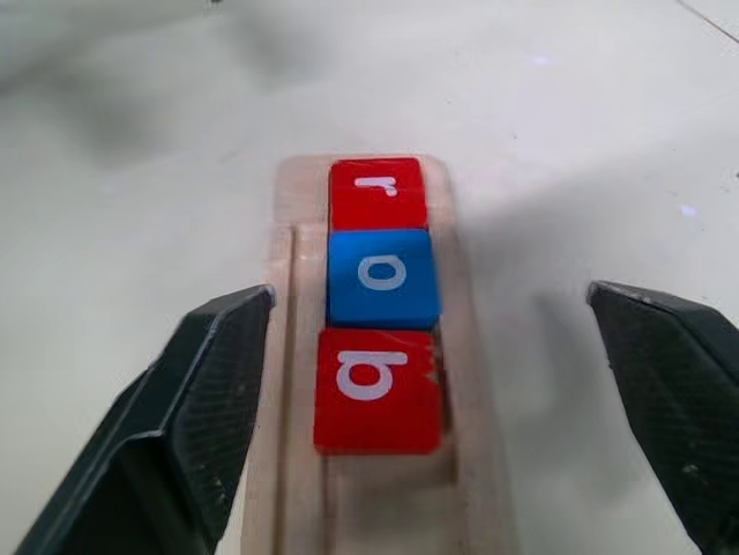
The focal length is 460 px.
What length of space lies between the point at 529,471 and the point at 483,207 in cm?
8.5

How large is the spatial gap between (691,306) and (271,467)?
93mm

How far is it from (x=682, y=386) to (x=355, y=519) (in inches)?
2.87

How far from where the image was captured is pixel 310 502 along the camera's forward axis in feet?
0.347

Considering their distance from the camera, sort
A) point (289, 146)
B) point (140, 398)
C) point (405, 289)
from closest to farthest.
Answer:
point (140, 398)
point (405, 289)
point (289, 146)

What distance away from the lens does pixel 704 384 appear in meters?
0.066

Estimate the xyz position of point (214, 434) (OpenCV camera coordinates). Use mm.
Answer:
(-23, 24, 69)

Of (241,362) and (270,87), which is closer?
(241,362)

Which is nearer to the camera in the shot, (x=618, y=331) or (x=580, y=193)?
(x=618, y=331)

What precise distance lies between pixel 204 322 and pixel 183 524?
3.0 centimetres

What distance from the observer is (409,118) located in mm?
181

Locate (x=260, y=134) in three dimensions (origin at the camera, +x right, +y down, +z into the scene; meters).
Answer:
(-0.040, -0.055, 0.175)

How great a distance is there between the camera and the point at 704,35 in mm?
221

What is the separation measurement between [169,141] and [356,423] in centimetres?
13.1

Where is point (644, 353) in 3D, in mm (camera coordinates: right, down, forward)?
(50, 14, 80)

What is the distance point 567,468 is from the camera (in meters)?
0.108

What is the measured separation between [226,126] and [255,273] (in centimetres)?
7.2

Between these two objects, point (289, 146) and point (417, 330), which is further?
point (289, 146)

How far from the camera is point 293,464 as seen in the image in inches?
4.32

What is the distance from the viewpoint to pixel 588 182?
0.542 feet

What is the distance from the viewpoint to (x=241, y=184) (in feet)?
0.526

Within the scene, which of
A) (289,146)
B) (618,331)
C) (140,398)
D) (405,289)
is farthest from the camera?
(289,146)

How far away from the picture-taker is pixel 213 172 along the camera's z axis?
0.164 metres
